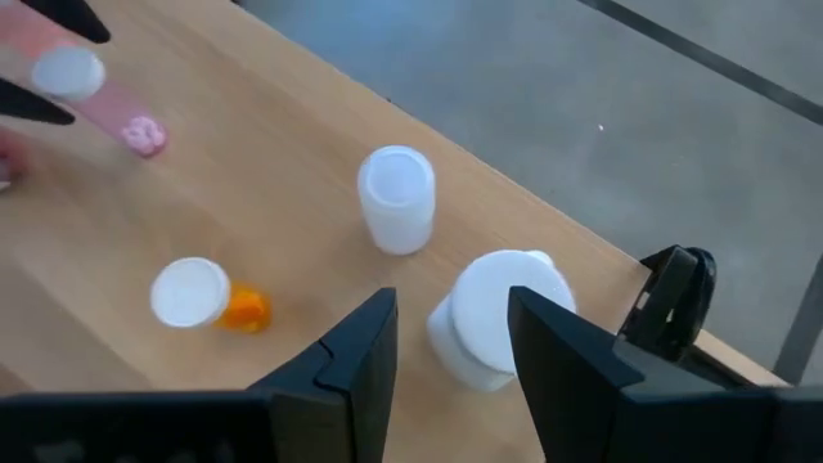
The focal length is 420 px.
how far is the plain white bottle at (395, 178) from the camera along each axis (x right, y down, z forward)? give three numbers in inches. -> -0.4, -0.9, 6.7
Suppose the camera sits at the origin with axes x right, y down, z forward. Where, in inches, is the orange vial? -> -3.2, 1.0, 6.0
